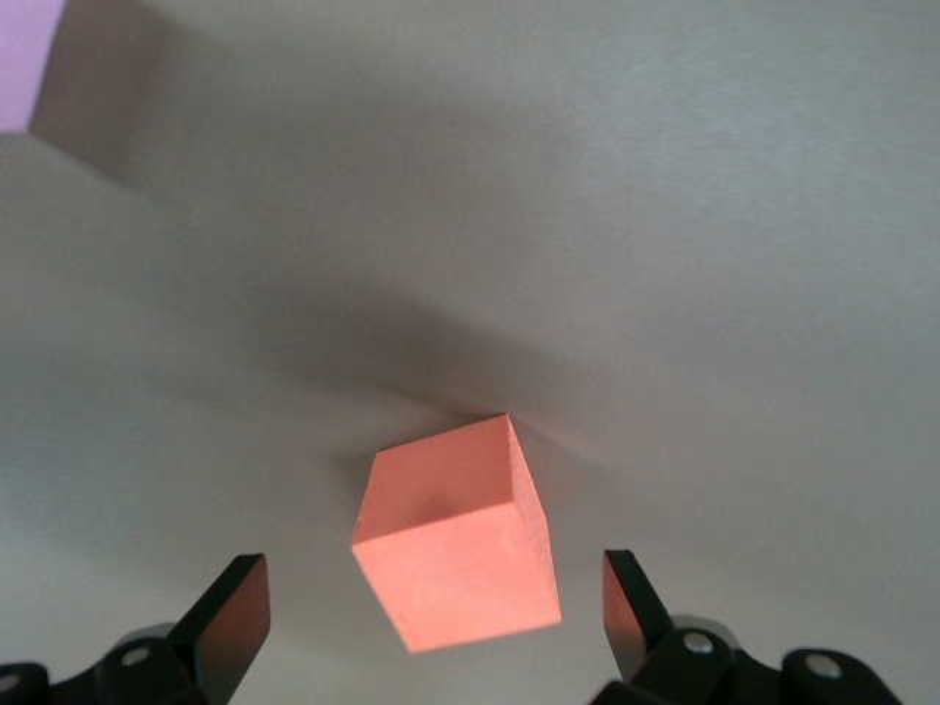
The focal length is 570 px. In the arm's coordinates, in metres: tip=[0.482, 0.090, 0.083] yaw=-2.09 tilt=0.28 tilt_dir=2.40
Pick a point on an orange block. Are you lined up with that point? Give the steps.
Orange block: pixel (457, 541)
Where the gripper would land: (458, 416)
Offset right in the picture ≈ 0.004 m
Offset up in the picture ≈ -0.017 m
Picture right, in the arm's axes = (cos(yaw), sin(yaw)) = (cos(-2.09), sin(-2.09)) = (-0.496, -0.868)
Picture up, in the arm's axes = (-sin(yaw), cos(yaw)) = (0.868, -0.496)
Move = offset right × picture right + offset up × picture up = 0.004 × (-0.496, -0.868) + (-0.017) × (0.868, -0.496) = (-0.017, 0.005) m
Goal = tip + move = (0.482, 0.090) + (-0.017, 0.005) = (0.465, 0.095) m
Length of the move = √((-0.017)² + 0.005²) = 0.018 m
Lined up (within 0.02 m)? 0.018 < 0.02, so yes
